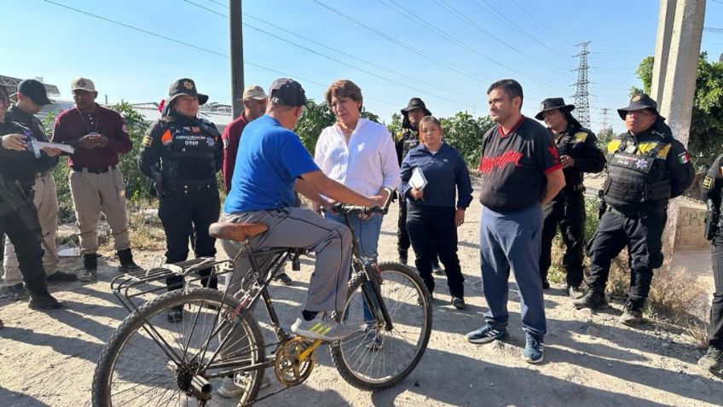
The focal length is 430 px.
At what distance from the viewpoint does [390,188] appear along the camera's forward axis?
3.27 meters

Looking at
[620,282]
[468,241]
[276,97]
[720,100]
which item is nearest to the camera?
[276,97]

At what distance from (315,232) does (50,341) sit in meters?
2.80

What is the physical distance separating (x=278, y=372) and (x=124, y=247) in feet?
12.0

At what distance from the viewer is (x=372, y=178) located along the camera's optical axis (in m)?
3.27

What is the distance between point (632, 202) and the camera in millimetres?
3820

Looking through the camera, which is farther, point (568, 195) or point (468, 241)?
point (468, 241)

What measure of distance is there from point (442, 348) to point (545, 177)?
1.63 metres

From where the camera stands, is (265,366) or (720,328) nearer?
(265,366)

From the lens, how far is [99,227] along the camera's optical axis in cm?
708

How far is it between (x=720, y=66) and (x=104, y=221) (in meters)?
16.4

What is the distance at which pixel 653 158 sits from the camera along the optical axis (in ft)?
12.2

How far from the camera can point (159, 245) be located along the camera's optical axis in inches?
254

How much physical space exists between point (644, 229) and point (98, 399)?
421cm

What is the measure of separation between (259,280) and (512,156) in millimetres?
2046

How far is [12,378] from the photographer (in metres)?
3.08

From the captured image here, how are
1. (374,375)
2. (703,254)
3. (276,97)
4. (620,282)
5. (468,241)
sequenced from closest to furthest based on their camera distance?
1. (276,97)
2. (374,375)
3. (620,282)
4. (468,241)
5. (703,254)

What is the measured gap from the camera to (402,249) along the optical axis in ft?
18.0

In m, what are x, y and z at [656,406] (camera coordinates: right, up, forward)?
(1.97, -1.36, 2.86)

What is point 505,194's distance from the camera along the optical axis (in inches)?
128

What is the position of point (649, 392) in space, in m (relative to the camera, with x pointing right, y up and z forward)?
(2.04, -1.33, 3.02)

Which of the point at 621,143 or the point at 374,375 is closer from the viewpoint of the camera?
the point at 374,375

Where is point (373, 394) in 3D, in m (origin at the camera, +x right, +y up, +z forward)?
(0.09, -1.33, 2.97)
